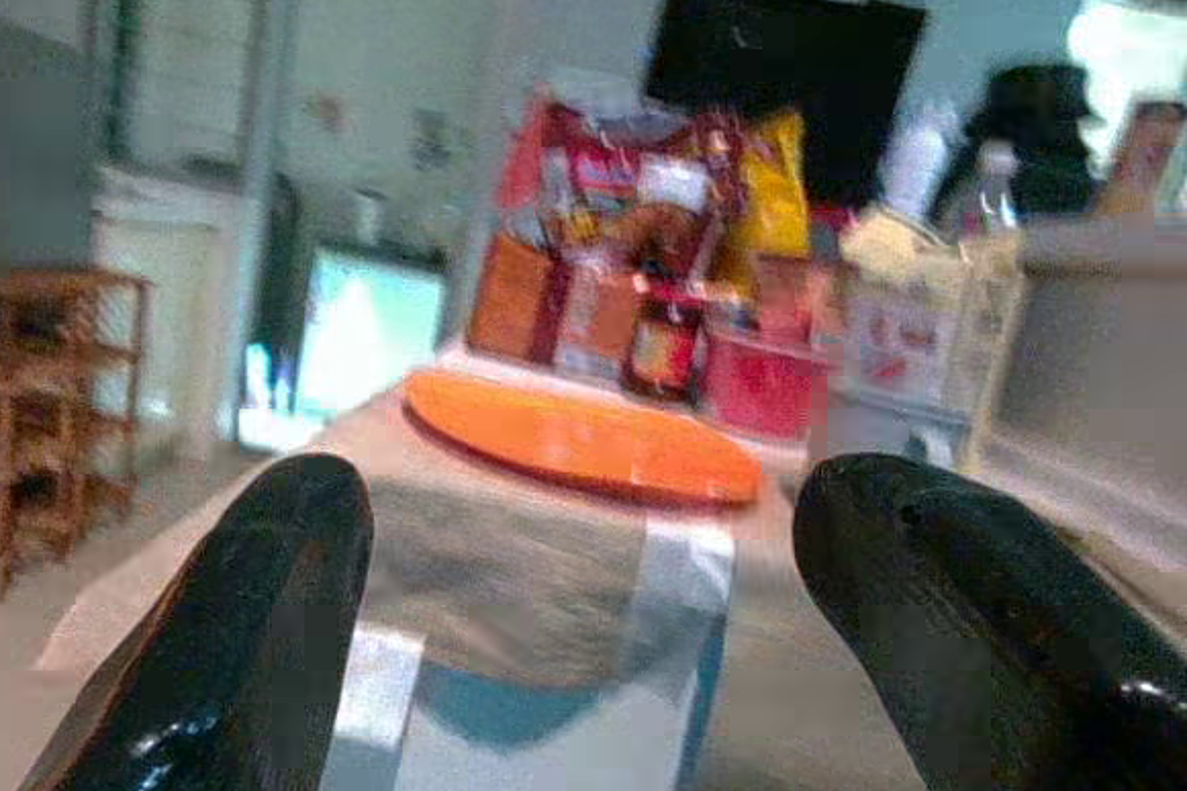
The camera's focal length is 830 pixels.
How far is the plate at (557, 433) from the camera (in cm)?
48.1
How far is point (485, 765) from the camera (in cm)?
45.4
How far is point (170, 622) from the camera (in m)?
0.063
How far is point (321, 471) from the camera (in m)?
0.091
